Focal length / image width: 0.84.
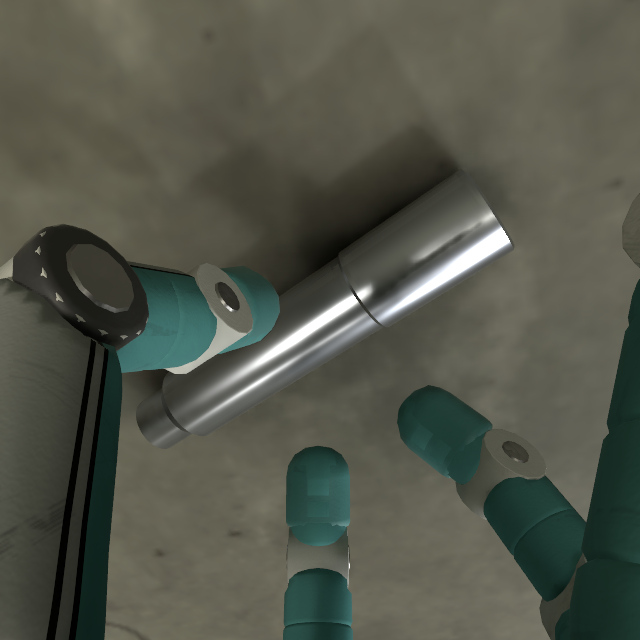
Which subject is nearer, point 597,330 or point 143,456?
point 597,330

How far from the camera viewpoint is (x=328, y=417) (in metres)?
0.205

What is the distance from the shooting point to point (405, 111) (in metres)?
0.151

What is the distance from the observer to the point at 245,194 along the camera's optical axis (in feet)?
0.532

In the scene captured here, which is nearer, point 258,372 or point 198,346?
point 198,346

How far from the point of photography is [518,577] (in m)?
0.254

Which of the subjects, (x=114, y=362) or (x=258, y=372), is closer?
(x=114, y=362)

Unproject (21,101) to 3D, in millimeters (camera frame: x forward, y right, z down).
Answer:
(149, -82, -60)

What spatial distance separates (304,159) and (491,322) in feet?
0.274

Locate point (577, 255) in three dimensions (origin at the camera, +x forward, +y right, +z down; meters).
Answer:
(0.172, 0.082, -0.021)

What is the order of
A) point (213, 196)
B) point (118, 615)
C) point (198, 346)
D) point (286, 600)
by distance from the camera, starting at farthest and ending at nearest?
point (118, 615), point (213, 196), point (286, 600), point (198, 346)

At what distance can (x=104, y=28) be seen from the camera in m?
0.140

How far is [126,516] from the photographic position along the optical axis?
233mm

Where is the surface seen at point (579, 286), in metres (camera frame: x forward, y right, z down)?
(0.178, 0.085, -0.011)

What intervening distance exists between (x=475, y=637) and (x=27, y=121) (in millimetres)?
301

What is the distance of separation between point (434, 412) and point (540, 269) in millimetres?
70

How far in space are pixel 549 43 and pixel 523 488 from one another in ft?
0.372

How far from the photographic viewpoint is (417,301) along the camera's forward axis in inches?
6.00

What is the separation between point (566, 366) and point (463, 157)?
0.087m

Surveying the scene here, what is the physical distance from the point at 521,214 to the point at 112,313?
0.441ft

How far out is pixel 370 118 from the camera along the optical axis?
0.151 metres

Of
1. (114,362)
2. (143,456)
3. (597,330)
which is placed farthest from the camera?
(143,456)

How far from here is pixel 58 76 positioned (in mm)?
146
